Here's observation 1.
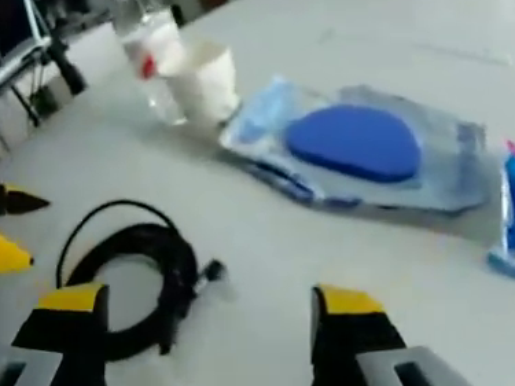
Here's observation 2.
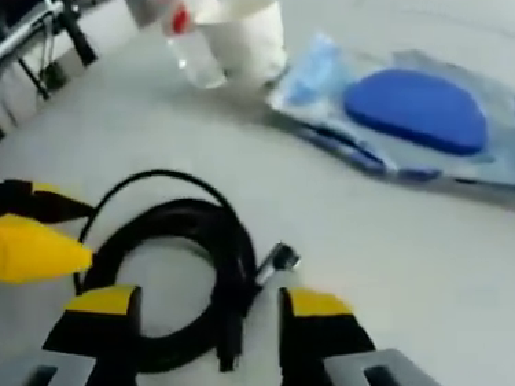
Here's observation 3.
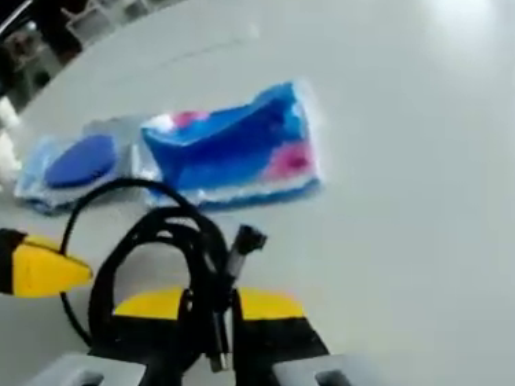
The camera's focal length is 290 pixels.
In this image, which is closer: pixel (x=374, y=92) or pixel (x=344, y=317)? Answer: pixel (x=344, y=317)
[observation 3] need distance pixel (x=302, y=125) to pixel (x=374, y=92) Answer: approximately 8.4 cm
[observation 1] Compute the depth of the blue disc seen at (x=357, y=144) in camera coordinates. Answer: approximately 21.0 cm
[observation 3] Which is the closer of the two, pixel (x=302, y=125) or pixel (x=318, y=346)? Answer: pixel (x=318, y=346)
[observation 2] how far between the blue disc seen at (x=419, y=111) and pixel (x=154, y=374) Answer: approximately 22.1 cm
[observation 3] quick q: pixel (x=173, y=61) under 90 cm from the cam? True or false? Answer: true
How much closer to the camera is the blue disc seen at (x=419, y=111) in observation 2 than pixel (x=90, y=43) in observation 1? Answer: 127.2 cm
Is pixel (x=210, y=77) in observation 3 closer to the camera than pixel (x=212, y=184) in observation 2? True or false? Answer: false
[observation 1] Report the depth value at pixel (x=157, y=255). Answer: approximately 18.6 cm
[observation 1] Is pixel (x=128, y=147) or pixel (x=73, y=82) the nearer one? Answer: pixel (x=128, y=147)
